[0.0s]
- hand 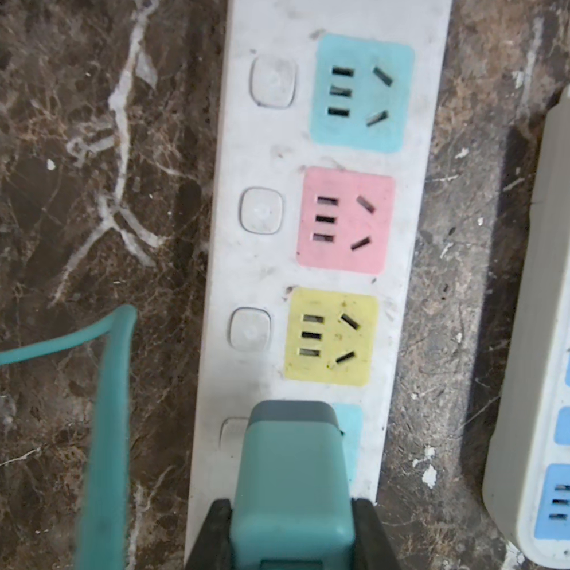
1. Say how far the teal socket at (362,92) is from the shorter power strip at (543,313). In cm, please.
11.3 centimeters
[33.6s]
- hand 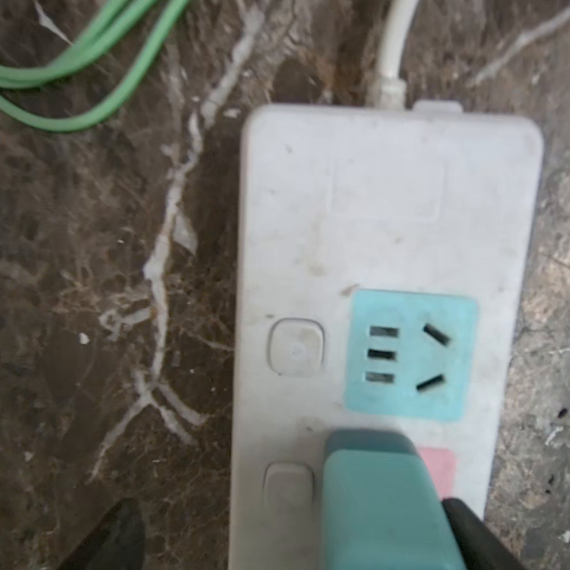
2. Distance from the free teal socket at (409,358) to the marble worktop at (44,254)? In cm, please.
13.3 centimeters
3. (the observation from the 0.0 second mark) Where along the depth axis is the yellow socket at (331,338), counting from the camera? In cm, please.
15.0 centimeters
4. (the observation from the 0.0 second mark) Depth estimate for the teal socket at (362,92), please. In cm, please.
13.7 centimeters
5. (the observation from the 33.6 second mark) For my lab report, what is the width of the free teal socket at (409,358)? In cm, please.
3.5 centimeters
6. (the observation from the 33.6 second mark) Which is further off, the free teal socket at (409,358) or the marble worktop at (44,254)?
the marble worktop
